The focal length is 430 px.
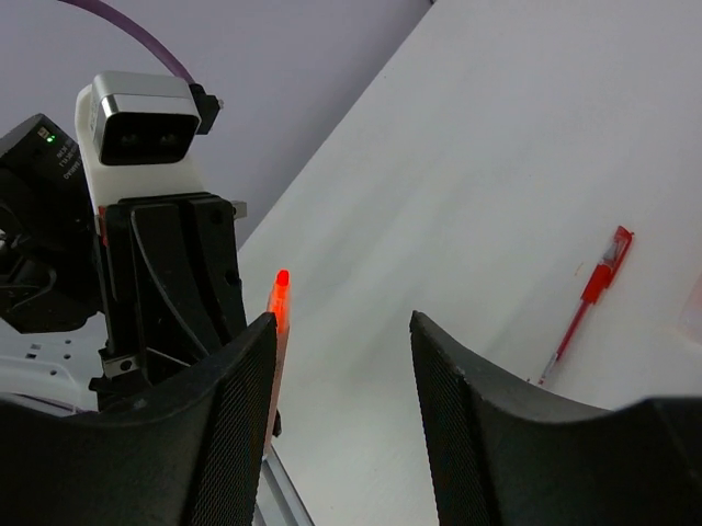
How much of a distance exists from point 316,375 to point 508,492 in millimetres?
408

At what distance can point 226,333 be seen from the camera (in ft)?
0.688

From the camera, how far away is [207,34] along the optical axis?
0.656 metres

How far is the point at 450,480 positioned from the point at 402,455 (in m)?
0.273

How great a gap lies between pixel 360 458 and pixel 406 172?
1.117 ft

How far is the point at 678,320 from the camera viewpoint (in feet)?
0.891

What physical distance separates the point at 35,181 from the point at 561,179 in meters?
0.399

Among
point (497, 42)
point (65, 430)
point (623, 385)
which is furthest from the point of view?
point (497, 42)

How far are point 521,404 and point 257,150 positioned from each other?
74.3 centimetres

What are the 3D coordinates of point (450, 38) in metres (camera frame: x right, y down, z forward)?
(0.156, -0.347, 0.657)

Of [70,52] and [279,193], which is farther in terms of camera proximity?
[279,193]

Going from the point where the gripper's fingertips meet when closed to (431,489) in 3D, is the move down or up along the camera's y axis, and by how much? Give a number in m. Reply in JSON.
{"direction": "down", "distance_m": 0.146}

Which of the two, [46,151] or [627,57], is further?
[627,57]

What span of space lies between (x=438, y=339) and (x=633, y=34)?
0.474m

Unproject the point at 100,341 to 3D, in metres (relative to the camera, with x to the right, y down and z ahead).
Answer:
(-0.253, 0.079, 0.433)

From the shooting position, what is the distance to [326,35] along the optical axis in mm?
745

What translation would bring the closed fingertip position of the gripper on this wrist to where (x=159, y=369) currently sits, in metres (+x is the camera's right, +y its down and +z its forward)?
(-0.097, 0.034, 0.073)

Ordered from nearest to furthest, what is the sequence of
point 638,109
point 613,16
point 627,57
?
1. point 638,109
2. point 627,57
3. point 613,16

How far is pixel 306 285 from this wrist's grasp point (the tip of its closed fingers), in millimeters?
412

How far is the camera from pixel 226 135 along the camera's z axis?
721 millimetres

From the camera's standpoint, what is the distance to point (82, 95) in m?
0.195

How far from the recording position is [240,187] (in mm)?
764

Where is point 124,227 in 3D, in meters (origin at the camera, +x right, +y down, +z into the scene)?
(-0.106, -0.017, 0.201)

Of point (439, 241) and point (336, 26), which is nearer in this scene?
point (439, 241)

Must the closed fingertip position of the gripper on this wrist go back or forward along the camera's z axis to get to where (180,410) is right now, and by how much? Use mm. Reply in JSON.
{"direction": "back", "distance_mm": 79}

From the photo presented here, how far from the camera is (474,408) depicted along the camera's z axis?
76mm

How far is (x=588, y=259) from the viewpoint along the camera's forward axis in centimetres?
33.1
